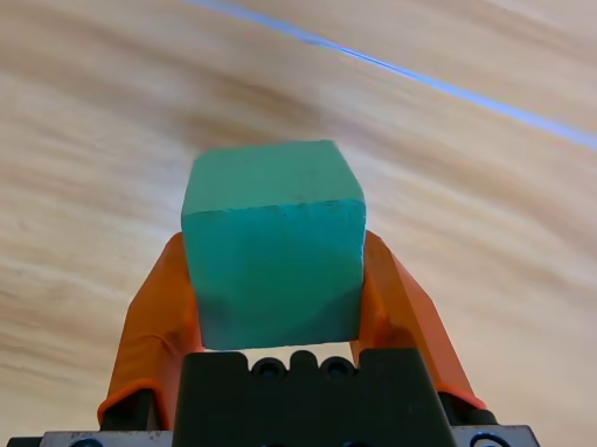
Q1. What's the minimum gripper opening that fits around the green cube?
A1. I'd estimate 1.5 inches.

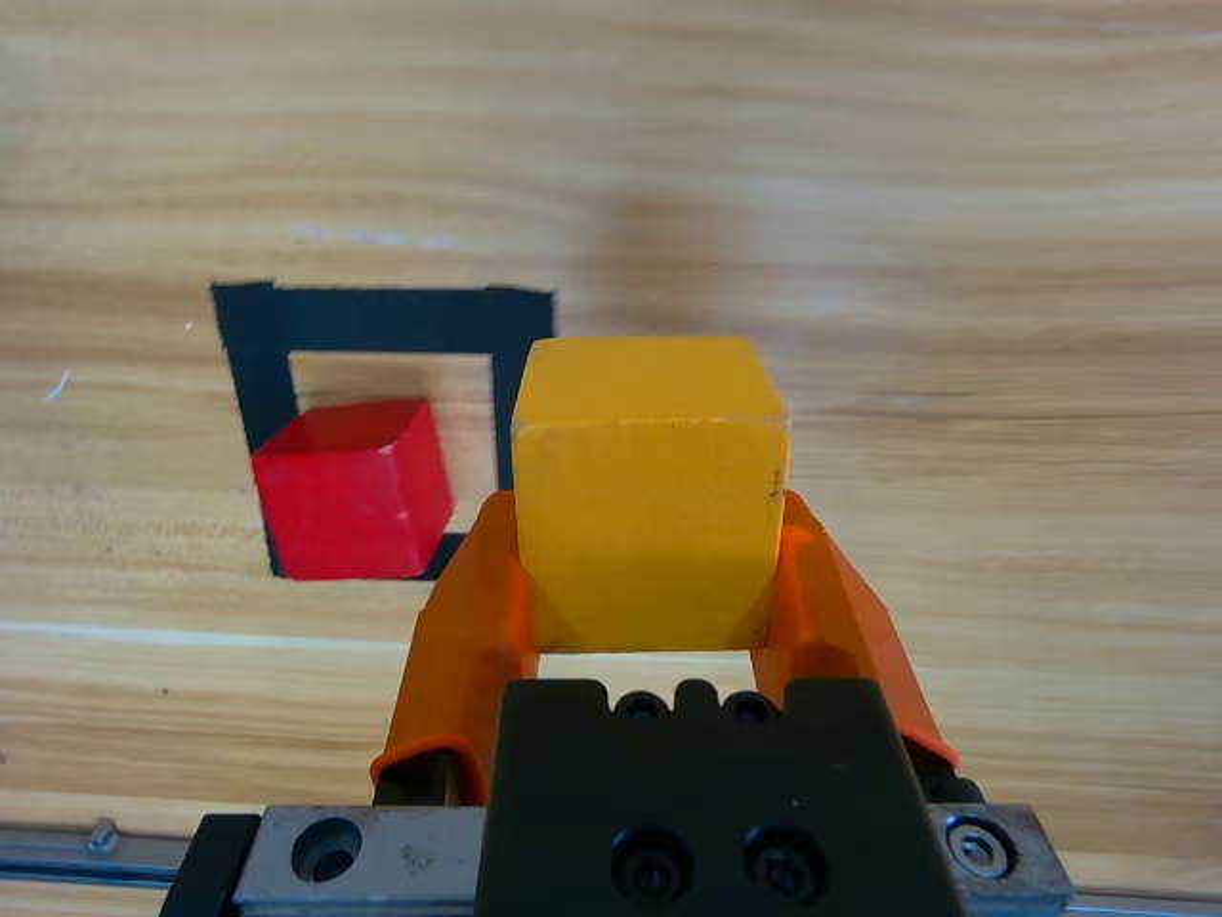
Q2. What's the minimum gripper opening that fits around the red cube at pixel x=354, y=490?
A2. I'd estimate 2.1 inches.

